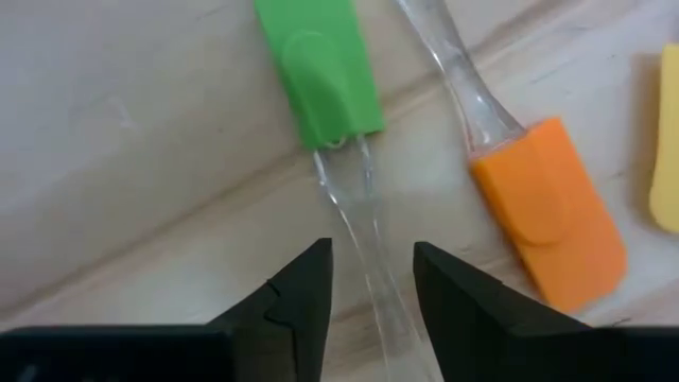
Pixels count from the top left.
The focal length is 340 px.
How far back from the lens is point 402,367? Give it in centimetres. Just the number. 14.6
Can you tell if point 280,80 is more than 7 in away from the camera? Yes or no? No
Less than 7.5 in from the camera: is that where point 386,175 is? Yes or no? Yes
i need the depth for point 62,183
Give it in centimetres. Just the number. 13.5
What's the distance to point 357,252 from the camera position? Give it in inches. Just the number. 5.5
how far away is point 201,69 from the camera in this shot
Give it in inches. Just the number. 5.2
